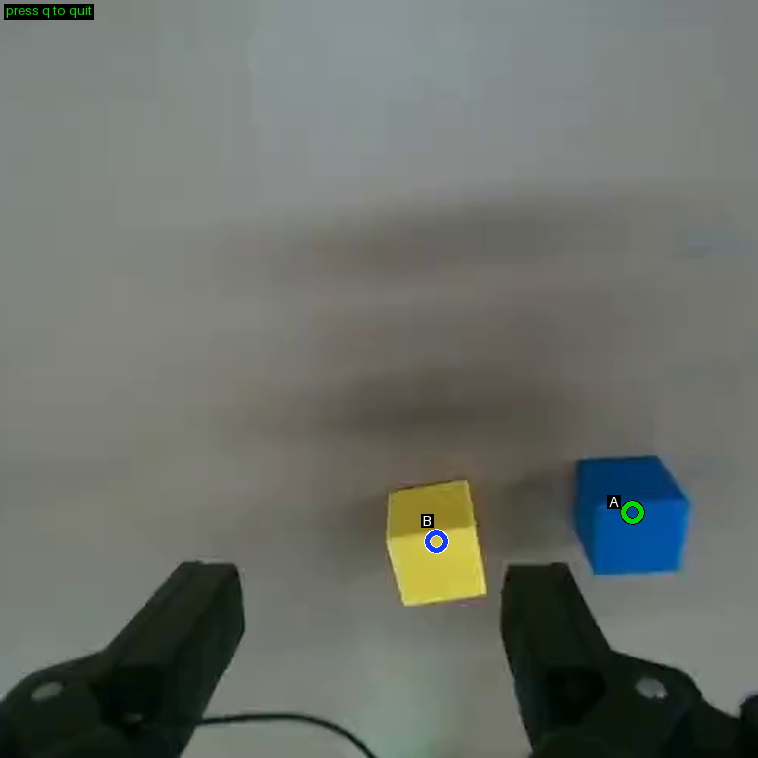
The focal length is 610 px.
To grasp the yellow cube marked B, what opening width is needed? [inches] 2.0
